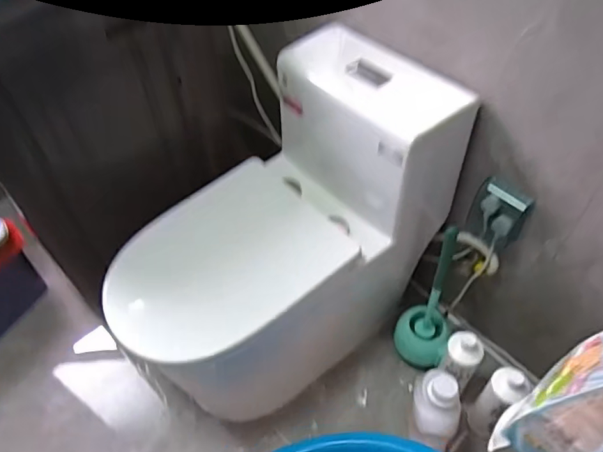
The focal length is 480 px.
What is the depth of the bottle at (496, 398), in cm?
102.2
